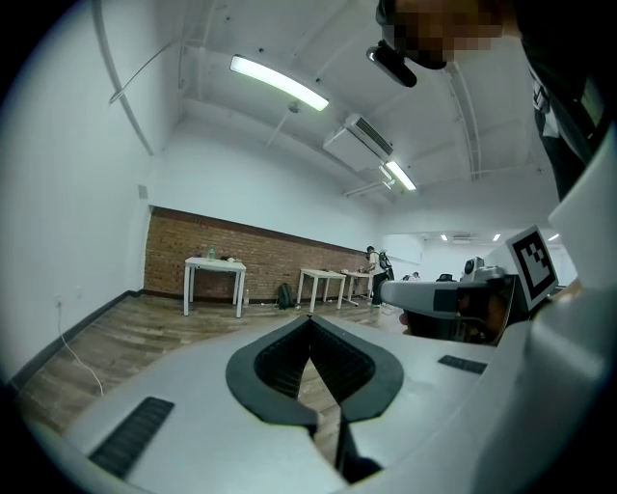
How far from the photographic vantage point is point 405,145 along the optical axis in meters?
2.27

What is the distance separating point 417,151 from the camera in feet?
7.64

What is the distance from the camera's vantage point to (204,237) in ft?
7.01

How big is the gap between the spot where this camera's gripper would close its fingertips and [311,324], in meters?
0.01

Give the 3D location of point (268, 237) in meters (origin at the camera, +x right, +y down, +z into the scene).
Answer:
(-0.771, -0.154, 2.756)

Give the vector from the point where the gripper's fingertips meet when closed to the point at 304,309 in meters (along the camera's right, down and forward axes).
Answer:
(-0.092, 1.195, 2.618)

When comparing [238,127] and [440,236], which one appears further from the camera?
[440,236]

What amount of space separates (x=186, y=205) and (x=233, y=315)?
1863mm

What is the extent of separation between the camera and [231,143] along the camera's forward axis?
2156mm

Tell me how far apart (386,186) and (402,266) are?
361.9 cm

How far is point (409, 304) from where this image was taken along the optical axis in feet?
0.36

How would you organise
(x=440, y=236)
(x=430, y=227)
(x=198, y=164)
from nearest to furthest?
(x=198, y=164) → (x=430, y=227) → (x=440, y=236)

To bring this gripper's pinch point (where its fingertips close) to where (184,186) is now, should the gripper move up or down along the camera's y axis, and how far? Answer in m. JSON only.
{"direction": "up", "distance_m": 0.989}

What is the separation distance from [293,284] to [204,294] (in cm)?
172.5

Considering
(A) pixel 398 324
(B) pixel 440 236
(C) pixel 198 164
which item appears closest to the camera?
(C) pixel 198 164

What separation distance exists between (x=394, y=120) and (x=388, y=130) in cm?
26.5

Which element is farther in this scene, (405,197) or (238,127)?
(405,197)

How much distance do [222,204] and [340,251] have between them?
9.631 feet

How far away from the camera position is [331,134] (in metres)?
2.02

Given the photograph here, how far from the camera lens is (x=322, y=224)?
329.5cm

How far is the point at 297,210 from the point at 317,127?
5.369 ft

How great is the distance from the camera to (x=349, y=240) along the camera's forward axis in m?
3.81

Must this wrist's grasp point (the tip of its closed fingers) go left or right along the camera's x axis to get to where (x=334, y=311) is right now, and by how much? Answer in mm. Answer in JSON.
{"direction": "right", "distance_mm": 532}

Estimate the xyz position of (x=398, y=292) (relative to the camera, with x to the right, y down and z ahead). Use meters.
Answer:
(0.082, 0.043, 0.118)

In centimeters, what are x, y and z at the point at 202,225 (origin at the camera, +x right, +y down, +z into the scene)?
(-175.5, -34.2, 211.2)

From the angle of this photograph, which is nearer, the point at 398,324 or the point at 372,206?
the point at 398,324

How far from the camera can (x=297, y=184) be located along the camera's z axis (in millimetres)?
2926
